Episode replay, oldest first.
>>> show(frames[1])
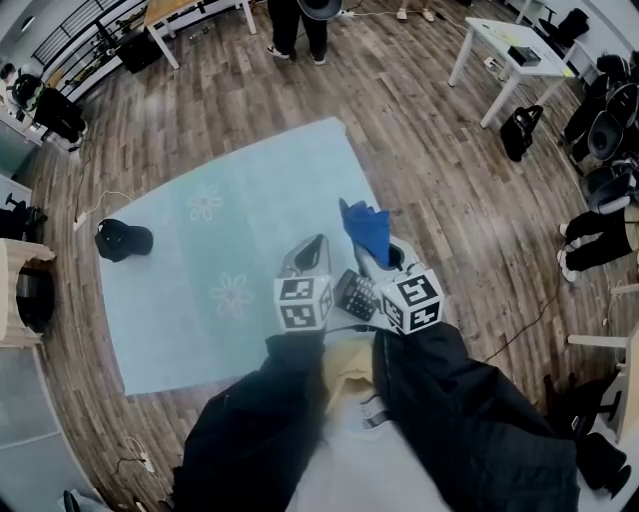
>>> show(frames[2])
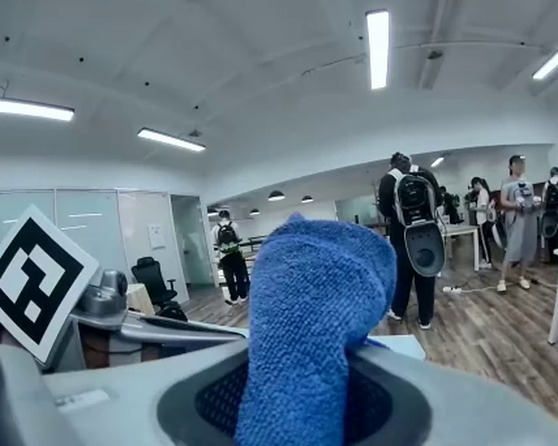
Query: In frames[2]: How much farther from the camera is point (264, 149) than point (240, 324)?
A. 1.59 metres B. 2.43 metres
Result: A
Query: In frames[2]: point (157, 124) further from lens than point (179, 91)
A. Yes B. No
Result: A
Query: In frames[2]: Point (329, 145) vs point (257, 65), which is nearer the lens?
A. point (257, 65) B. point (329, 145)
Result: A
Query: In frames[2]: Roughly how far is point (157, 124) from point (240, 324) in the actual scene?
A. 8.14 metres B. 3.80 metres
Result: B
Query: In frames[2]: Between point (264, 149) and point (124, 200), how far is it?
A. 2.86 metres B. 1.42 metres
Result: A
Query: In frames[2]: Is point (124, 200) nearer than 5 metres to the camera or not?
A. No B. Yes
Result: B
